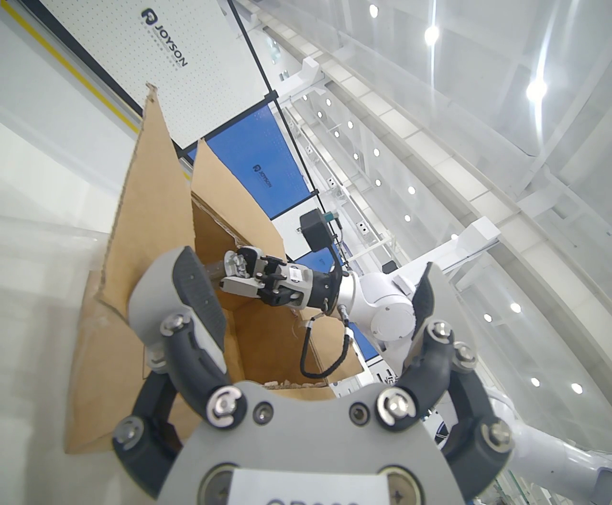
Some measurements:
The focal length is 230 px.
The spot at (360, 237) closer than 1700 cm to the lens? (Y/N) Y.
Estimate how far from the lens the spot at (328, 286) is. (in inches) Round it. 13 in.
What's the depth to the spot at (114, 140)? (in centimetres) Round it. 148 cm.
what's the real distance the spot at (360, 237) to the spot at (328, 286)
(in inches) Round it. 305 in.
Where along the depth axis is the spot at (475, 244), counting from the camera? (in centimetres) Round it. 544 cm.
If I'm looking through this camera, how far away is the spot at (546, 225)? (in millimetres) 4875 mm.
